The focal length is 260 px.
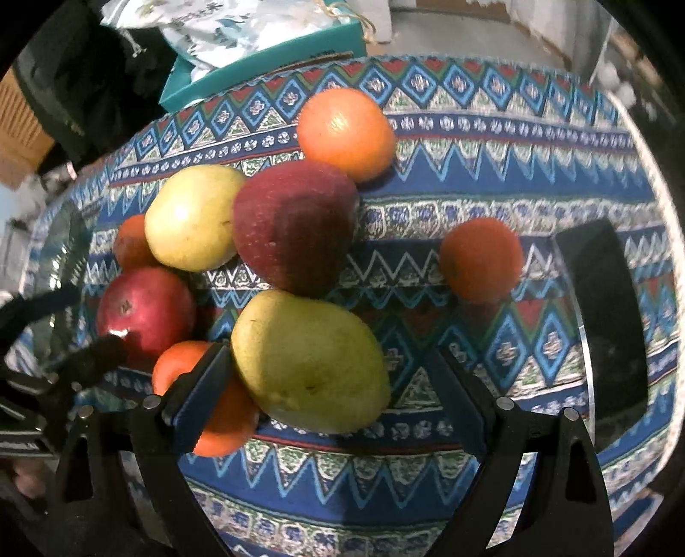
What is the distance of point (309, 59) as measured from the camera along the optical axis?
29.8cm

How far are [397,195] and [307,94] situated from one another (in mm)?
120

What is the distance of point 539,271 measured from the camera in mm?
130

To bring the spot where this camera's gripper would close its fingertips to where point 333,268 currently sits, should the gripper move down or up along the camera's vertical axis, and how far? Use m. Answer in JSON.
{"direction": "up", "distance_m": 0.040}

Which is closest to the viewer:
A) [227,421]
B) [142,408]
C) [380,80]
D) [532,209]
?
[142,408]

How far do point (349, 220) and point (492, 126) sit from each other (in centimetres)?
15.4

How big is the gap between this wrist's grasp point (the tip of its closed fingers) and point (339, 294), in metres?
0.039

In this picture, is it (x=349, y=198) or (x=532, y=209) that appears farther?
(x=532, y=209)

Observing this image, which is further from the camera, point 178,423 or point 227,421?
point 227,421

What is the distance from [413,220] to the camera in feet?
0.521

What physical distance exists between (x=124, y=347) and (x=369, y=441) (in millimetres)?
147

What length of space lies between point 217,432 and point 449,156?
216mm

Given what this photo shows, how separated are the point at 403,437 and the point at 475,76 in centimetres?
27.2

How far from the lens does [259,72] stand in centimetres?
30.1

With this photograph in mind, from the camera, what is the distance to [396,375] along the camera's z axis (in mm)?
138

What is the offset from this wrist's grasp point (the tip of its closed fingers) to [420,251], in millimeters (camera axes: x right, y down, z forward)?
(53, -52, 25)

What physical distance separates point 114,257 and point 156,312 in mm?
129

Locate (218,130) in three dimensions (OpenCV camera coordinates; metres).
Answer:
(-0.105, -0.137, 0.204)

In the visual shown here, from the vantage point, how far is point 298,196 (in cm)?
10.4

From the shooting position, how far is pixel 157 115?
515mm

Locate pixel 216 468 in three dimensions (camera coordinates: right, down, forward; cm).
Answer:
(-7.8, 12.9, 13.2)

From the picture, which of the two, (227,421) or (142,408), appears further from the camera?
(227,421)

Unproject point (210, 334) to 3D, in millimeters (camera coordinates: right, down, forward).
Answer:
(-84, 40, 167)

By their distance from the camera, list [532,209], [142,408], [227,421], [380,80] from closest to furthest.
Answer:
[142,408]
[227,421]
[532,209]
[380,80]

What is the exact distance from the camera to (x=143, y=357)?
122 mm

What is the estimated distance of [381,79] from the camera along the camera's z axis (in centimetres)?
17.0

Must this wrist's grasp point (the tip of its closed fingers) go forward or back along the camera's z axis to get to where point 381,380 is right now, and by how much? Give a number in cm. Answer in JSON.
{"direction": "back", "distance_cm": 2.8}
